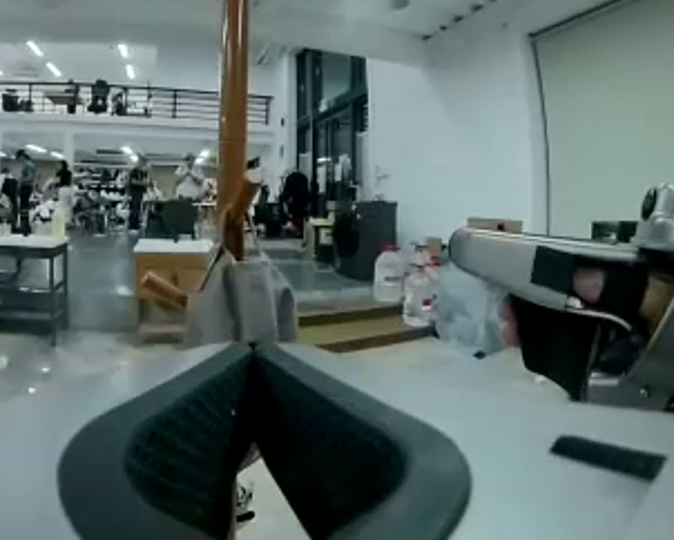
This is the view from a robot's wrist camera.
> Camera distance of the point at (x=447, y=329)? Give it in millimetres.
about 3240 millimetres
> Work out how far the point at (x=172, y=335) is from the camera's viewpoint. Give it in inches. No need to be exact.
about 107 inches
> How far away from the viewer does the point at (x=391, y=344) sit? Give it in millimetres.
about 3188 millimetres
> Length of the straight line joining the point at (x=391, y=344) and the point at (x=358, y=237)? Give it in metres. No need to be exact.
about 1.40 metres
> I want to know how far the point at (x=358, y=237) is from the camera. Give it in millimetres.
about 4071 millimetres
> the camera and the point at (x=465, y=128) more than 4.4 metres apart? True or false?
false
